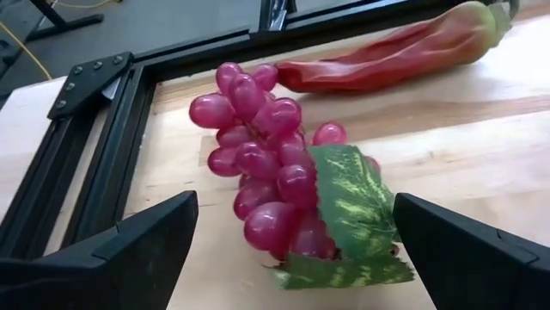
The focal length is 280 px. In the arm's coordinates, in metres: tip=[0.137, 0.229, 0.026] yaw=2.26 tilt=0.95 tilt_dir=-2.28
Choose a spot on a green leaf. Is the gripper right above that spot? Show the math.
Green leaf: pixel (356, 197)
Spot straight below the gripper: (306, 215)
Gap right in the image ≈ 0.021 m
Gap up in the image ≈ 0.001 m
Image right, in the arm's axes = (cos(yaw), sin(yaw)) = (cos(2.26), sin(2.26)) = (-0.636, 0.772)
Image up, in the arm's axes = (-sin(yaw), cos(yaw)) = (-0.772, -0.636)
Move = gap right × image right + gap up × image up = 0.021 × (-0.636, 0.772) + 0.001 × (-0.772, -0.636) = (-0.014, 0.016) m
Target = tip + move = (0.137, 0.229) + (-0.014, 0.016) = (0.123, 0.245) m
Length of the move = √((-0.014)² + 0.016²) = 0.021 m
Lined up (within 0.02 m)? 0.021 ≥ 0.02, so no
